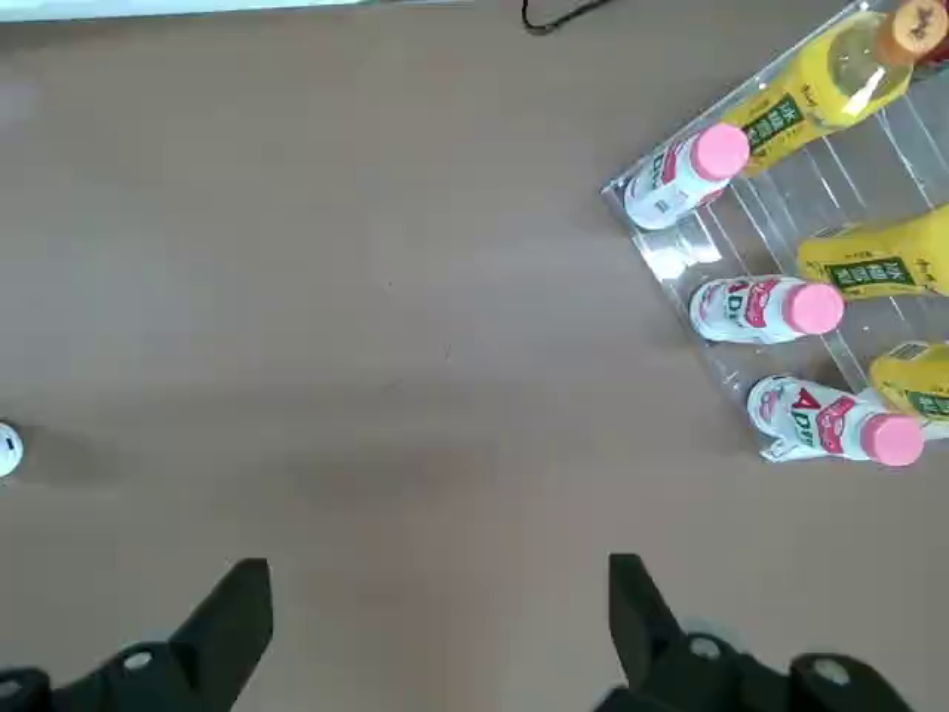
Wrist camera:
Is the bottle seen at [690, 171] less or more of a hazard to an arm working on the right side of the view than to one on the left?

More.

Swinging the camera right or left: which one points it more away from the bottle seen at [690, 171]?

Left.

